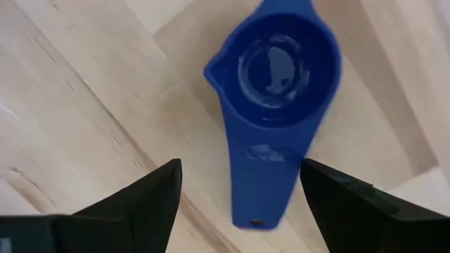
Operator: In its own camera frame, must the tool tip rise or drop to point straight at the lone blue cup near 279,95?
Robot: Nudge it up.
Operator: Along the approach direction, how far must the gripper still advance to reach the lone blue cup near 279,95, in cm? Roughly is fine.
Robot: 2 centimetres or so.
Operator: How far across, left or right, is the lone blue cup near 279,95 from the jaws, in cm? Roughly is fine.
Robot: Looks like 2 centimetres right.
